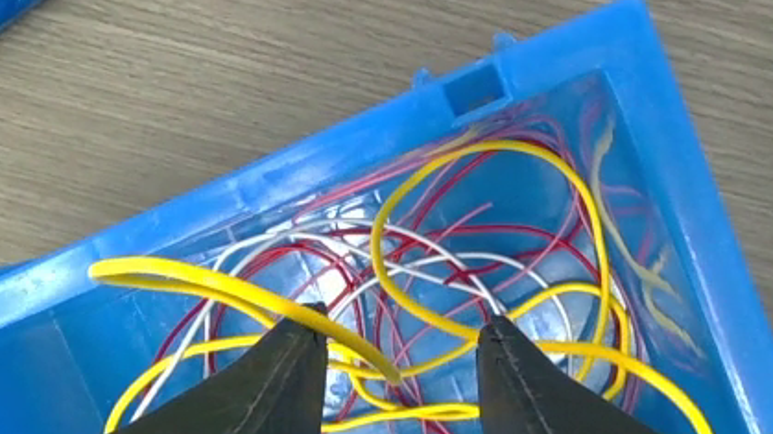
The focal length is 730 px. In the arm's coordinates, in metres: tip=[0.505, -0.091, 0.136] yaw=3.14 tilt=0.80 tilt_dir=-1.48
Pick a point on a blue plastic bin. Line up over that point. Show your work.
Blue plastic bin: at (17, 359)
Spot straight below the gripper: (431, 268)
Gap right in the image ≈ -0.146 m
Gap up in the image ≈ -0.033 m
Image right, in the arm's axes = (cos(yaw), sin(yaw)) = (cos(3.14), sin(3.14)) = (-1.000, 0.002)
Image up, in the arm's axes = (-sin(yaw), cos(yaw)) = (-0.002, -1.000)
Move = gap right × image right + gap up × image up = -0.146 × (-1.000, 0.002) + (-0.033) × (-0.002, -1.000) = (0.146, 0.033) m
New position = tip + move = (0.505, -0.091) + (0.146, 0.033) = (0.651, -0.058) m
Length of the move = √(0.146² + 0.033²) = 0.150 m
Already lined up (within 0.02 m)? 0.150 ≥ 0.02, so no
